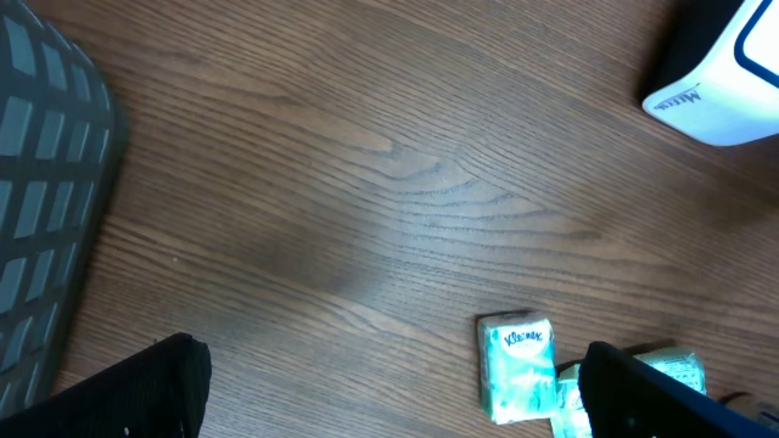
> Robot, how far up or down in your own frame do you need to shift to line up with the grey basket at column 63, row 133?
1.1 in up
> How far is the mint-green packet at column 515, row 333 from where the picture was taken?
11.3 in
> Let me know the depth of the grey basket.
7.3 in
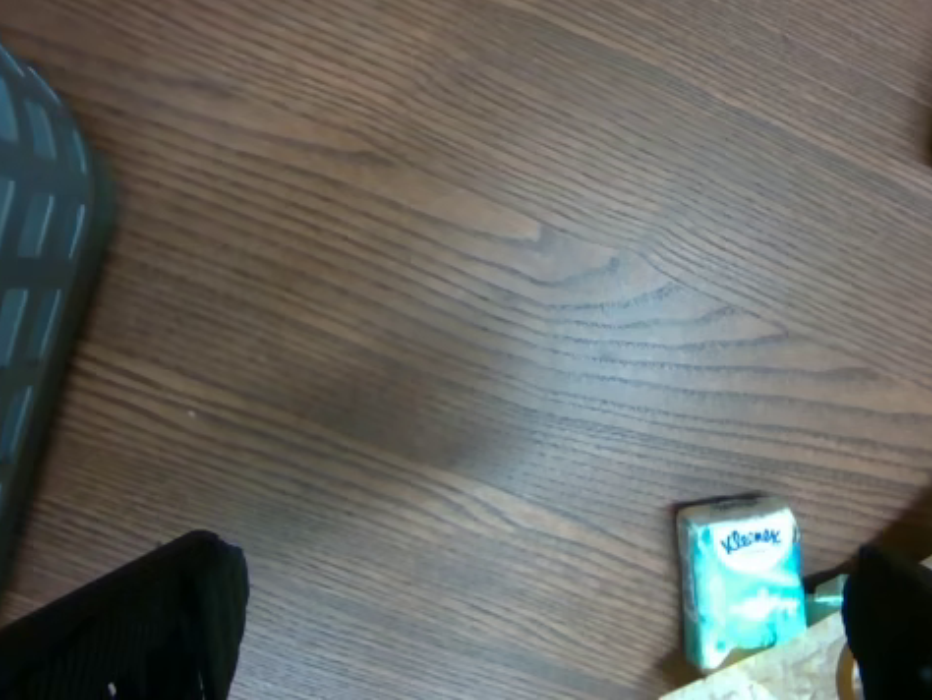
> Robot, how far up or down in your own frame do you need to shift to line up with the grey basket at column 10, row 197?
1.2 in up
> How far is the grey basket from where the picture was taken?
7.2 in
> Let me know the depth of the mint-green packet.
11.3 in
